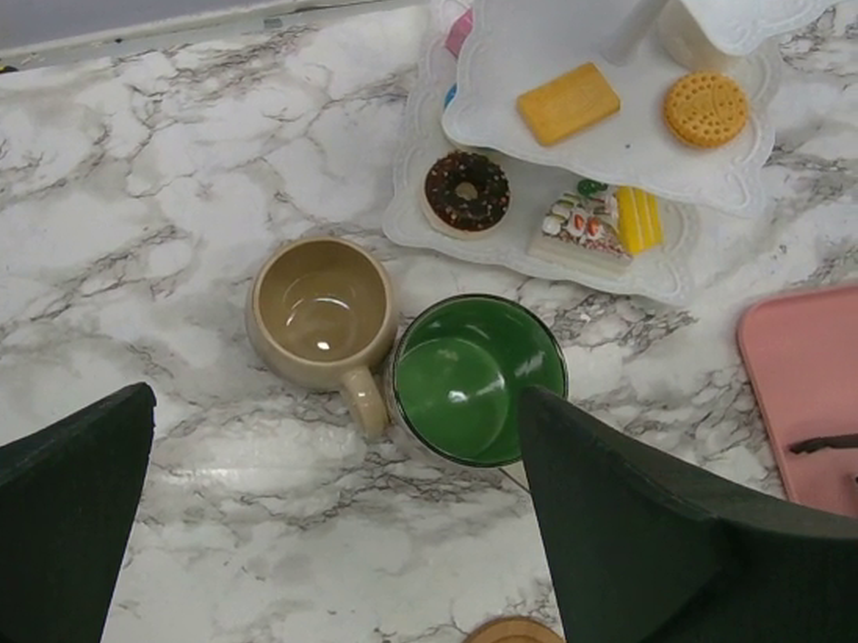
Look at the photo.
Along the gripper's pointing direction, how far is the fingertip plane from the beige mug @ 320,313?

Roughly 8.4 inches.

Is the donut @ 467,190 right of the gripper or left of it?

Right.

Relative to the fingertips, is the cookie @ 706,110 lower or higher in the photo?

Higher.

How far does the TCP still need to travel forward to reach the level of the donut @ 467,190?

Roughly 12.0 inches.

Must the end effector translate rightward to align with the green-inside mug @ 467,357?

Yep.

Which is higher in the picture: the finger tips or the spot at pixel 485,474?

The finger tips.

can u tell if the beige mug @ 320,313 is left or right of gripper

Left.

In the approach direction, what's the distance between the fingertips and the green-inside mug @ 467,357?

Roughly 7.4 inches.

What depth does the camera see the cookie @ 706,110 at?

Roughly 14.5 inches.

